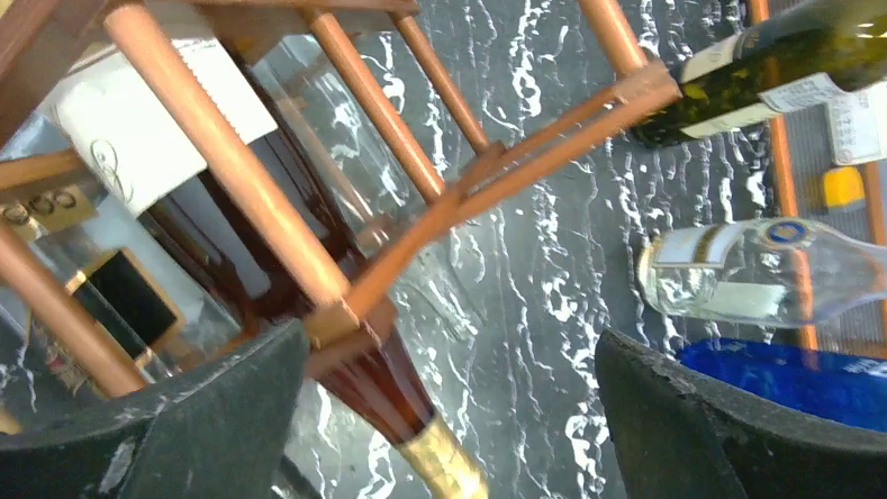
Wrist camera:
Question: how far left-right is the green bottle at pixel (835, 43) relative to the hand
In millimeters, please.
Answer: Looks like 254 mm to the right.

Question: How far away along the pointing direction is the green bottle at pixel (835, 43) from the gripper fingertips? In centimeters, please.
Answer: 23.6 cm ahead.

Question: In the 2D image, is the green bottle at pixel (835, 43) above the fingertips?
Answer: Yes.

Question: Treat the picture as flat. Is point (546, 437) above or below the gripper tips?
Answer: In the picture, point (546, 437) is below the gripper tips.

